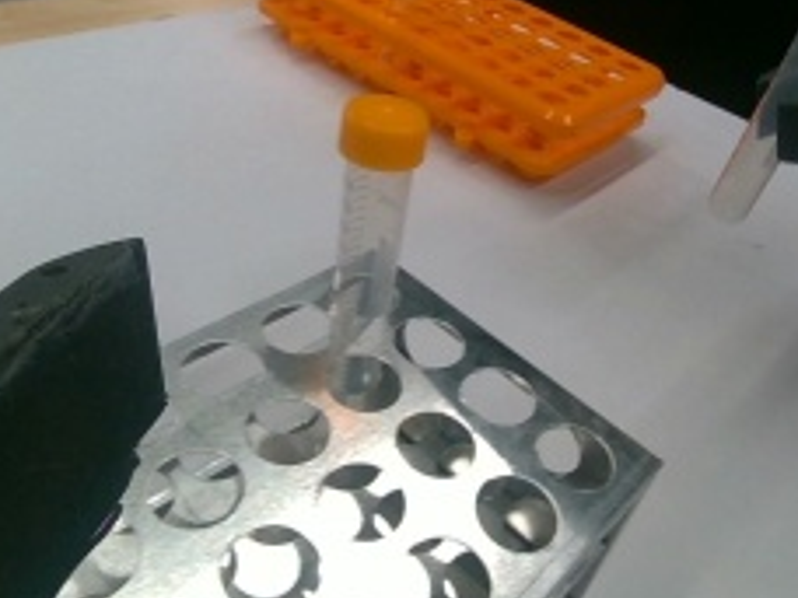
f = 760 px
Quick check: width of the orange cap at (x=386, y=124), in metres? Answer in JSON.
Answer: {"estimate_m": 0.020}
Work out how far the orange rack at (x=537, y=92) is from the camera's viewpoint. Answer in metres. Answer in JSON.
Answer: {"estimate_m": 0.400}
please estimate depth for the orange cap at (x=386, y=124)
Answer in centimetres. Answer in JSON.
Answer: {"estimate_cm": 17.4}
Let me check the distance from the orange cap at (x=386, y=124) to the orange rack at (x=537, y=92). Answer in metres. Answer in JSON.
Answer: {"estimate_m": 0.240}
